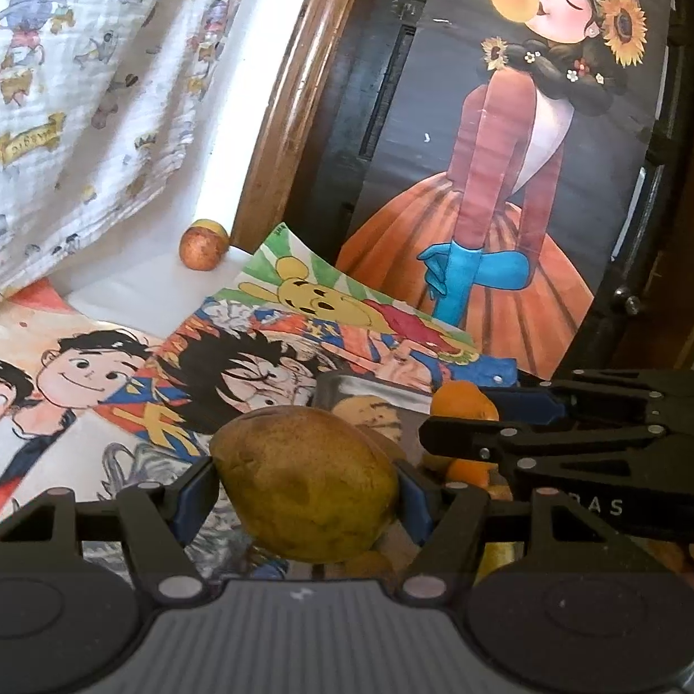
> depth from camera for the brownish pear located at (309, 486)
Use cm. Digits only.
11
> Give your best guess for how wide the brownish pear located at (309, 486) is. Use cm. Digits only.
5
